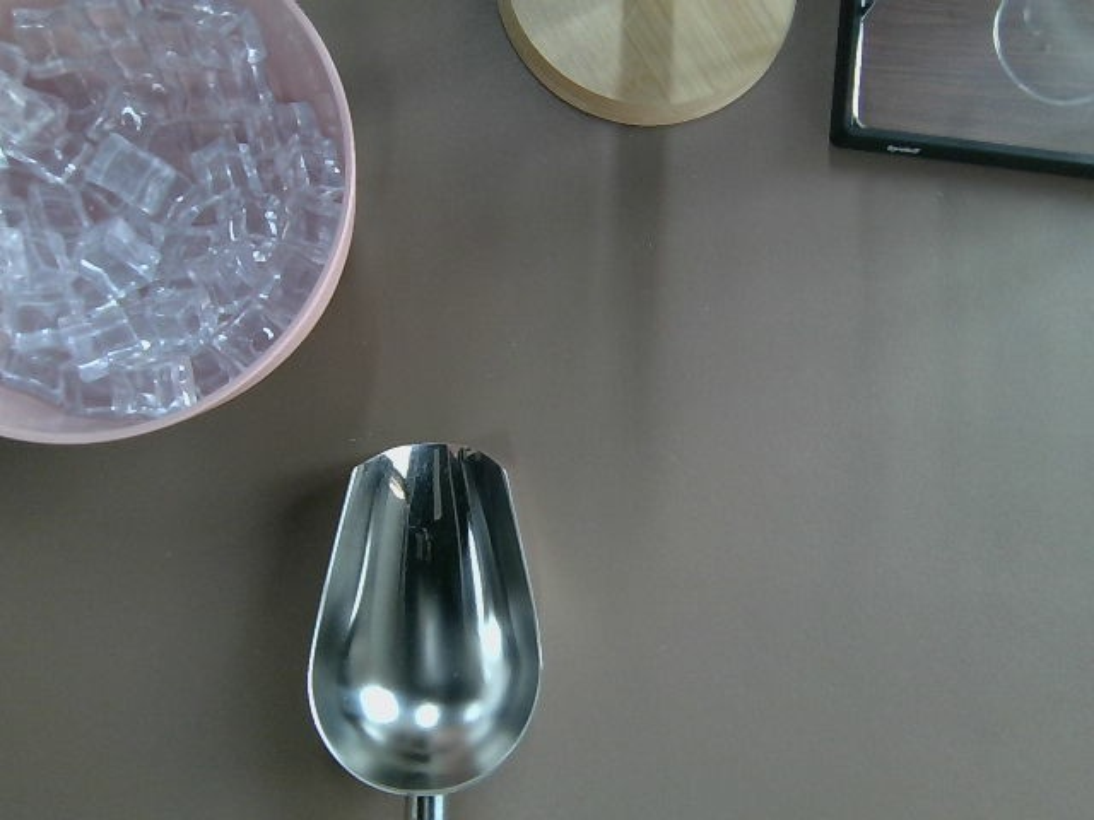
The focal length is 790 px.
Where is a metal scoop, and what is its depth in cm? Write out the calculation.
Location: (423, 667)
Edge pixels: (320, 611), (538, 653)
Size in pixels = sqrt((538 - 320)**2 + (653 - 611)**2) = 222 px
Actual size ~ 9.5 cm
Distance from the camera = focal length * actual size / size in pixels = 790 * 9.5 / 222 = 33.8 cm
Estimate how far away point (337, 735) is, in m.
0.325
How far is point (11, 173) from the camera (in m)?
0.312
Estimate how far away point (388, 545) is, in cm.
34.9
